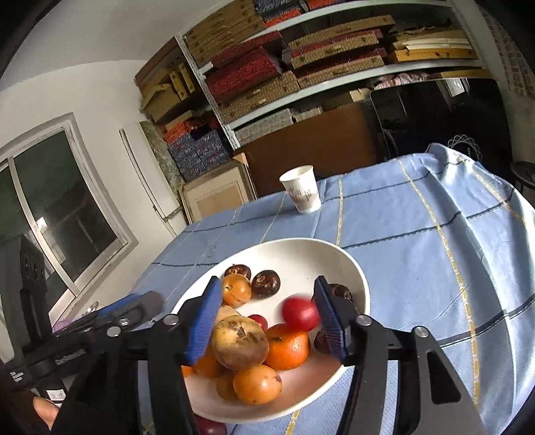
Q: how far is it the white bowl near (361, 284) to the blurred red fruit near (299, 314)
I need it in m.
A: 0.073 metres
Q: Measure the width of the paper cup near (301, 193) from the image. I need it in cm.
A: 6.2 centimetres
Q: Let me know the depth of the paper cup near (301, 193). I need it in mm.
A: 404 millimetres
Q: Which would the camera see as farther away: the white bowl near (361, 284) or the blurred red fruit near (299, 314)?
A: the white bowl
